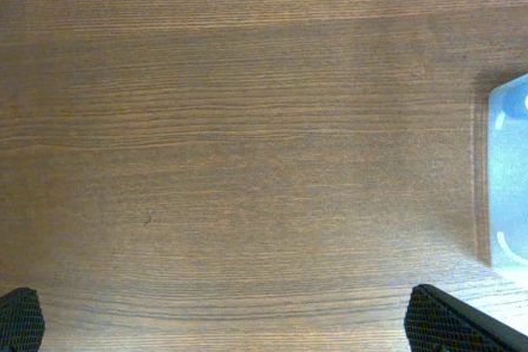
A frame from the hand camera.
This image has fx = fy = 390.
Operator: left/right distance from the fingertips to the container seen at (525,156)
Give it in centimetres. Use a full sentence.
Robot: For the fingers to line up with the container, the hand should shift 25.9 cm right.
Operator: What distance is the container from the camera at in centimetres? Use a full sentence.
Robot: The estimated depth of the container from the camera is 33.4 cm.
